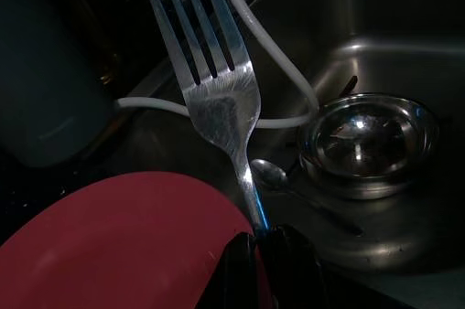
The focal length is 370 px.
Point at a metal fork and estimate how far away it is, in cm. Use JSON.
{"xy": [222, 100], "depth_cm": 11.9}
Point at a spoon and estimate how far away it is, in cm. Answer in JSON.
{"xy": [272, 176], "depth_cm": 52.3}
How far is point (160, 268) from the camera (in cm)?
21.0
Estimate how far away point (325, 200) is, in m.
0.480
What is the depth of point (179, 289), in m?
0.195
